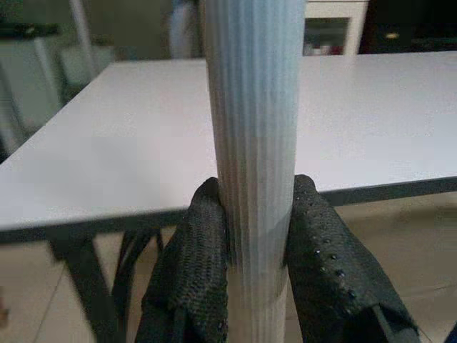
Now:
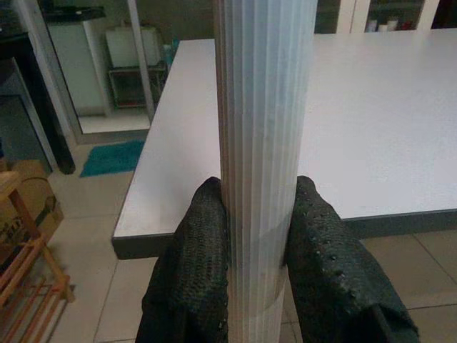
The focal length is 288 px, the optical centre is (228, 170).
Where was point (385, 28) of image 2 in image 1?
[318, 52]
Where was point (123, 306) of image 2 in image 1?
[61, 324]
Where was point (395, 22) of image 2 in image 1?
[327, 47]
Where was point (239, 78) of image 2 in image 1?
moved
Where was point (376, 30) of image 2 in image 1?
[311, 53]
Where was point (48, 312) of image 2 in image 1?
out of view
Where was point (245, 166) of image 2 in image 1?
moved
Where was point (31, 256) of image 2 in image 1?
out of view
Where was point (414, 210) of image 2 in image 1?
hidden
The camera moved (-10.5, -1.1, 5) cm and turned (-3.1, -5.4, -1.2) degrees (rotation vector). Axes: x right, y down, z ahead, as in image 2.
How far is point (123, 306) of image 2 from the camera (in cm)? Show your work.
Match in image 1: (61, 324)
Lens distortion: small
Without the rotation = (61, 324) rotated by (3.1, 5.4, 1.2) degrees = (96, 295)
Parallax in x = 96 − 123 = -27 px
Pixels from centre = 96 − 228 = -132 px
Depth = (focal length × move right − pixels from centre × move ahead) ÷ parallax = (288 × (-10.5) − (-132) × 5) ÷ (-27) = (-3024 − (-660)) ÷ (-27) = -2364 ÷ (-27) = 87.6 cm
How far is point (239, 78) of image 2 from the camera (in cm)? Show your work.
Match in image 1: it moved, so can't triangulate
Depth by eye ≈ 6.2 cm
